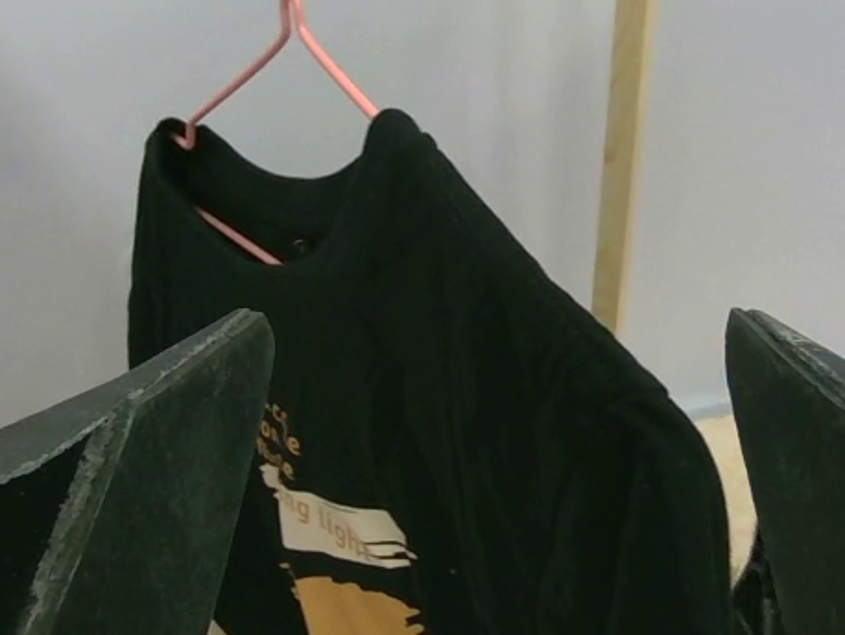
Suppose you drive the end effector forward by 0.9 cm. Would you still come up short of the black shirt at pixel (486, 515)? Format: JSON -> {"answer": true}
